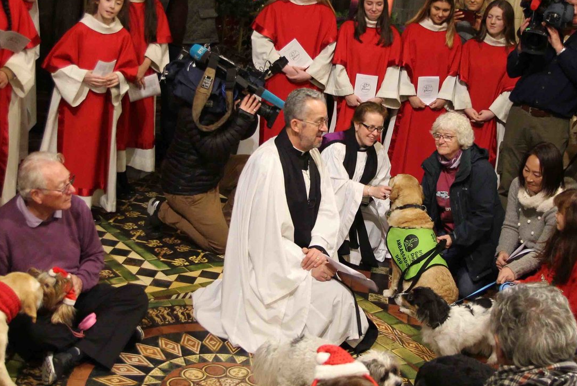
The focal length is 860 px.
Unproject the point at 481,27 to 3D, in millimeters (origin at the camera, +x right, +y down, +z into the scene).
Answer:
(1570, -1345, 7111)

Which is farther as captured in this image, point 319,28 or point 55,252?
point 319,28

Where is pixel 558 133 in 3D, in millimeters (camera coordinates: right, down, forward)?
(2023, -443, 6566)

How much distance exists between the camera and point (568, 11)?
248 inches

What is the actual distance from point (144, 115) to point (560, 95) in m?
3.15

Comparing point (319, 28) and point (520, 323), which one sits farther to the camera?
point (319, 28)

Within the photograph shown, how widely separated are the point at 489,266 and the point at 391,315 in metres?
0.78

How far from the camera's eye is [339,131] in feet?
21.8

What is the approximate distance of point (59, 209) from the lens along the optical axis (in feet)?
13.9

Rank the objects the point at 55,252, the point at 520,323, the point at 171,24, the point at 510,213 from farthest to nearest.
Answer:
the point at 171,24 → the point at 510,213 → the point at 55,252 → the point at 520,323

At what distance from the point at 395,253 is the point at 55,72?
8.67 ft

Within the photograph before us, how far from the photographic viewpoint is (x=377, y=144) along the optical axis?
20.1 ft

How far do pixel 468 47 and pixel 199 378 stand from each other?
3867 mm

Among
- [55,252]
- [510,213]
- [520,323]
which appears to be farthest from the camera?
[510,213]

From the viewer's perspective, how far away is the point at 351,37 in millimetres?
7021

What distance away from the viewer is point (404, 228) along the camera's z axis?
541 cm

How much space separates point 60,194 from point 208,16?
10.3ft

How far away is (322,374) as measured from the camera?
3038 mm

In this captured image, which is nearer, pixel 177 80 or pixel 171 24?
pixel 177 80

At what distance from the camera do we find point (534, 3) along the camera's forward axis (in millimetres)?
6555

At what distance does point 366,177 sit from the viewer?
6037 millimetres

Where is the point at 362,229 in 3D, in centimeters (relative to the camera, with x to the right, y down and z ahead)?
(52, 26, 614)

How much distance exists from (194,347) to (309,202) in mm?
1044
